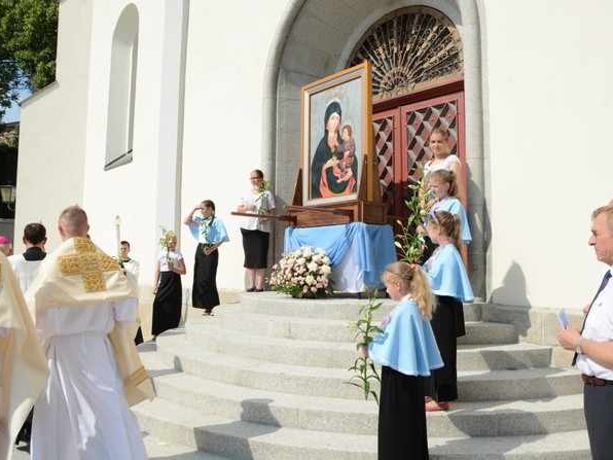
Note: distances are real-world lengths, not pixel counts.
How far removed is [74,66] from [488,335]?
14803 mm

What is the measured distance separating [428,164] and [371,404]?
3190 millimetres

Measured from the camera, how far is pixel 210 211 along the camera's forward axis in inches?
350

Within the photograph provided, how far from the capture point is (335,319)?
6035 mm

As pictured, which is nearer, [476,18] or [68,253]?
[68,253]

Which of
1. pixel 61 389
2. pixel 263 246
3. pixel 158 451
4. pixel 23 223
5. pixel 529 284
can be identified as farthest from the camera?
pixel 23 223

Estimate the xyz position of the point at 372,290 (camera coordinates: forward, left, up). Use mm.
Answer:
(7174, -795, -727)

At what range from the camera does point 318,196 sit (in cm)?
807

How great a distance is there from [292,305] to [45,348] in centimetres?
293

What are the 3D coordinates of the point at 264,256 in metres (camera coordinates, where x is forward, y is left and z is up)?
(8.98, 0.62, -0.40)

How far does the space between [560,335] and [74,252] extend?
2951 mm

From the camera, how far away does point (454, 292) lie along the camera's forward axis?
15.1ft

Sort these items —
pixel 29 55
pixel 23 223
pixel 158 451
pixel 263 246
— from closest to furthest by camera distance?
1. pixel 158 451
2. pixel 263 246
3. pixel 23 223
4. pixel 29 55

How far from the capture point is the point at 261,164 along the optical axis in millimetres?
9478

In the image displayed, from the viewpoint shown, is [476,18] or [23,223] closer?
[476,18]

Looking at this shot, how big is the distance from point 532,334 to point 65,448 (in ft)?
14.0

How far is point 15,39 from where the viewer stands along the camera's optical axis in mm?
25475

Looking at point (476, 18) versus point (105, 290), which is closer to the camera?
point (105, 290)

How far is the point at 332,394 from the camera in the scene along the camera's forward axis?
485 centimetres

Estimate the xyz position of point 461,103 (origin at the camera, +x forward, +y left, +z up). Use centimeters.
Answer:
(789, -204, 167)

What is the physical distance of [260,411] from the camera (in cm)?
470

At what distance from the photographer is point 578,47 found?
5835 millimetres

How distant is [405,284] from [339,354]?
5.11 feet
